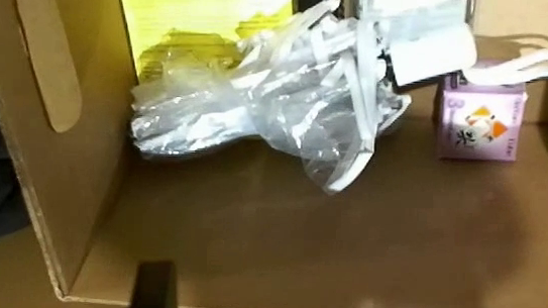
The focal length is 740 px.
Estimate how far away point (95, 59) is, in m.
0.566
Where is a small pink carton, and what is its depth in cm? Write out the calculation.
Position in the image: (478, 128)
Opposite edges: (439, 114), (521, 126)
Size in pixels = sqrt((521 - 439)^2 + (126 - 114)^2) = 83 px
True size ≈ 6.4 cm
Distance from the camera = focal length * true size / size in pixels = 740 * 6.4 / 83 = 57.1 cm
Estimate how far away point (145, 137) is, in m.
0.617
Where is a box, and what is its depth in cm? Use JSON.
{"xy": [447, 247], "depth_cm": 54.4}
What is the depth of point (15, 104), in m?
0.451
